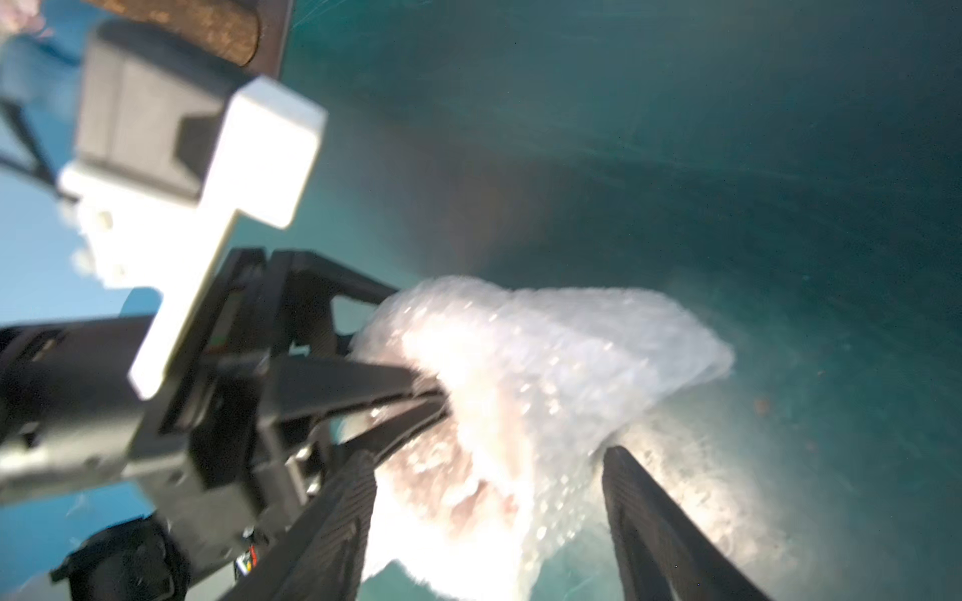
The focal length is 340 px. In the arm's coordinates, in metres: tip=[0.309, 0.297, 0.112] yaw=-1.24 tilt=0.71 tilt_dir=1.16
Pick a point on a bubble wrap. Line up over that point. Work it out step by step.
Bubble wrap: pixel (552, 366)
Spot straight below the gripper: (508, 461)
Gap right in the picture ≈ 0.012 m
Gap up in the picture ≈ 0.030 m
Picture right, in the arm's axes = (cos(yaw), sin(yaw)) = (cos(-1.24), sin(-1.24)) = (0.325, -0.946)
Picture up, in the arm's axes = (-sin(yaw), cos(yaw)) = (0.946, 0.325)
Move = gap right × picture right + gap up × picture up = 0.012 × (0.325, -0.946) + 0.030 × (0.946, 0.325) = (0.032, -0.002) m
Goal = tip + move = (0.309, 0.297) + (0.032, -0.002) = (0.341, 0.295) m
Distance to move = √(0.032² + (-0.002)²) = 0.032 m
Lined up to begin with (within 0.02 m)? 0.032 ≥ 0.02, so no
